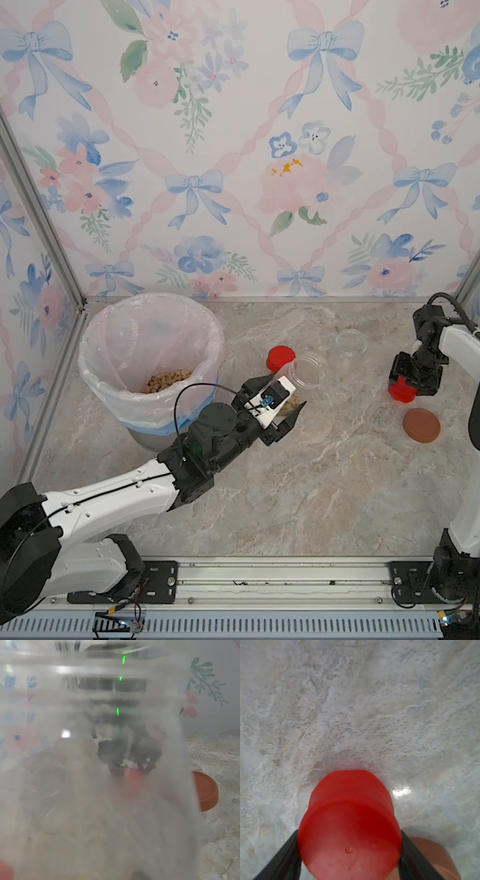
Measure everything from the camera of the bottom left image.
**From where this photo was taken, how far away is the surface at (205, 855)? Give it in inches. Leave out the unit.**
15.4

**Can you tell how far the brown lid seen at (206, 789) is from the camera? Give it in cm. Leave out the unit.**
46.2

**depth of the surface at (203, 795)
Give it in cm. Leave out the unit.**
45.4

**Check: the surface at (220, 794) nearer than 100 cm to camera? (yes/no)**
Yes

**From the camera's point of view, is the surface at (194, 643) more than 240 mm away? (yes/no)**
Yes

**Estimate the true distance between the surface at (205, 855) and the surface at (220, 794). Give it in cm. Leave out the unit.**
12.5

